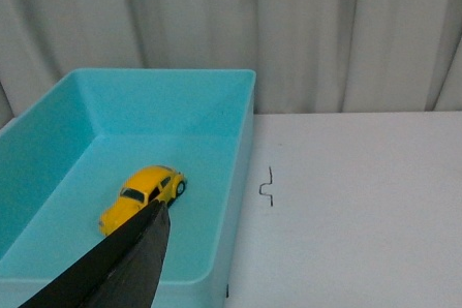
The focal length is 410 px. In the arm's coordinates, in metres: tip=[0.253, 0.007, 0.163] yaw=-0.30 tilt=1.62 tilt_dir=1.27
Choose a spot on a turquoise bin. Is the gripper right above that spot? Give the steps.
Turquoise bin: pixel (232, 174)
Where the gripper would land: below the picture
Error right in the picture ≈ -0.054 m
Error up in the picture ≈ 0.205 m
Picture right, in the arm's axes = (cos(yaw), sin(yaw)) = (cos(-0.30), sin(-0.30)) = (0.955, -0.296)
Picture up, in the arm's axes = (-sin(yaw), cos(yaw)) = (0.296, 0.955)
Move = error right × picture right + error up × picture up = -0.054 × (0.955, -0.296) + 0.205 × (0.296, 0.955) = (0.009, 0.212) m
New position = tip + move = (0.253, 0.007) + (0.009, 0.212) = (0.262, 0.219) m
Distance to move = √(0.009² + 0.212²) = 0.212 m
Lined up (within 0.02 m)? 0.212 ≥ 0.02, so no
